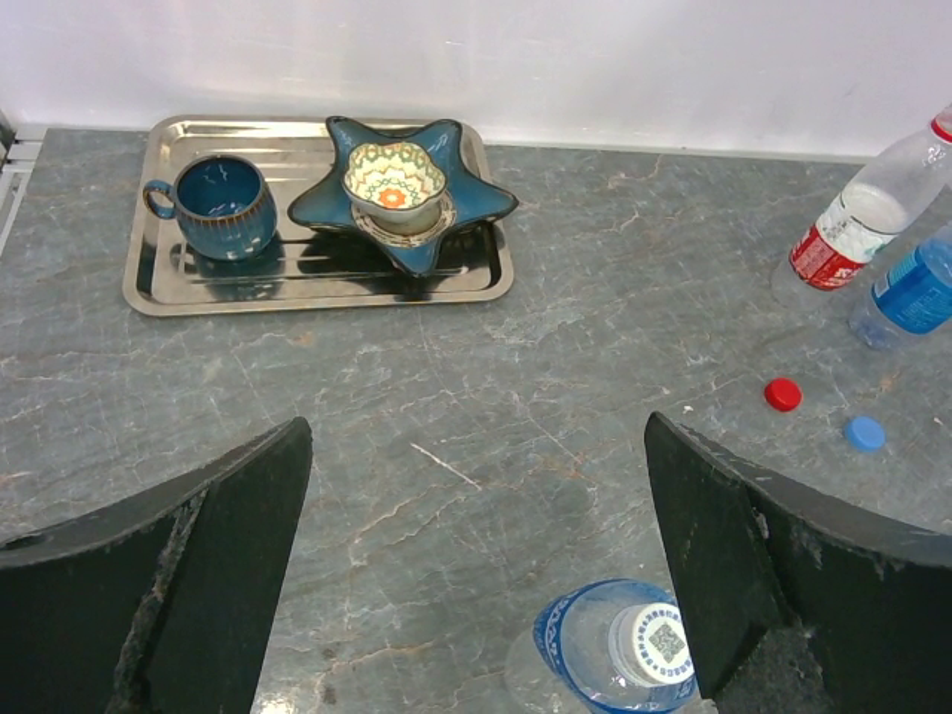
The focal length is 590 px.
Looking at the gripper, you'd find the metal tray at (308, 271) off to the left in this shot.
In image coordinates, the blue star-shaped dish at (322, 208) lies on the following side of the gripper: left.
